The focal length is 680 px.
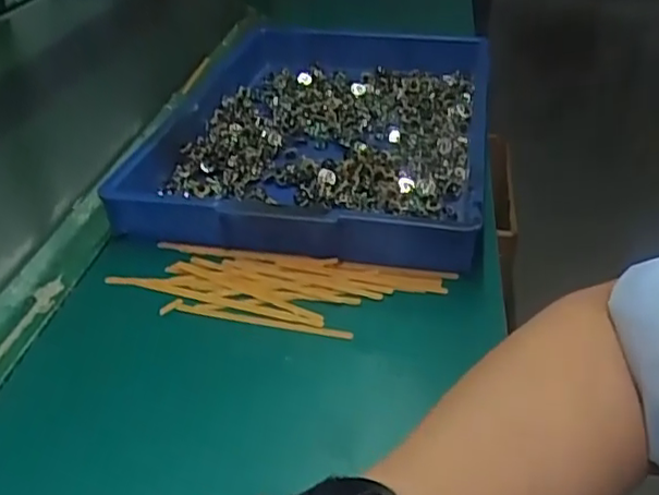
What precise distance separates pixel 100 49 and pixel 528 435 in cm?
114.5

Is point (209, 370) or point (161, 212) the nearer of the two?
point (209, 370)

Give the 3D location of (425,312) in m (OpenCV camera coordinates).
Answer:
(0.065, 0.044, 0.460)

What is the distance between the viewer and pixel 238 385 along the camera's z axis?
443mm

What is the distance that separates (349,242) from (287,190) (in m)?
0.121

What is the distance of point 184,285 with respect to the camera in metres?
0.486

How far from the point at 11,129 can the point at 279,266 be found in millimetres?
993

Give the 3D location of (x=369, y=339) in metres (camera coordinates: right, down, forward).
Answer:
(0.026, 0.059, 0.433)

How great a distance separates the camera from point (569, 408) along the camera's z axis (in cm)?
28.5

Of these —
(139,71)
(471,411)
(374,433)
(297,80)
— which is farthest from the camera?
(139,71)

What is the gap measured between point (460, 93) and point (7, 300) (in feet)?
1.578

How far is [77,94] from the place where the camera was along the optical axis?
4.041 ft

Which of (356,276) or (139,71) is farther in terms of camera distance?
(139,71)

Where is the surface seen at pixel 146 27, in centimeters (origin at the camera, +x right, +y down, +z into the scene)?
(-32.4, -38.9, 119.8)

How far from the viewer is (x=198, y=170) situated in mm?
607

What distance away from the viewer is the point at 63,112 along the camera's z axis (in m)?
1.256

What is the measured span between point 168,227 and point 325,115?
0.797 ft

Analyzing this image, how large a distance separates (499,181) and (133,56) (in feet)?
2.271

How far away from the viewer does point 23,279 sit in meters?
0.499

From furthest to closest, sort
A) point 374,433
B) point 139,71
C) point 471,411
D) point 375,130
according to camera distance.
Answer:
point 139,71 > point 375,130 > point 374,433 > point 471,411

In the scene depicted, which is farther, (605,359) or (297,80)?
(297,80)

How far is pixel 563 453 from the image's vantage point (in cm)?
27.2

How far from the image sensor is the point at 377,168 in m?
0.585
